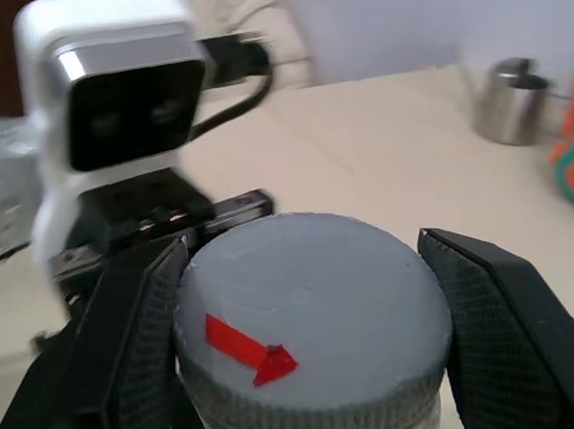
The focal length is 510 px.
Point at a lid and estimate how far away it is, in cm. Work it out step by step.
Location: (311, 314)
Opposite edges: (175, 326), (449, 336)
Size in the image = sqrt((449 - 175)^2 + (336 - 326)^2) = 274 px
Real size ≈ 4.4 cm
Depth = focal length * real size / size in the image = 510 * 4.4 / 274 = 8.2 cm
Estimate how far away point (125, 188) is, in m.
0.16
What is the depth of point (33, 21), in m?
0.13
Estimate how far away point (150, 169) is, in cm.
16.9
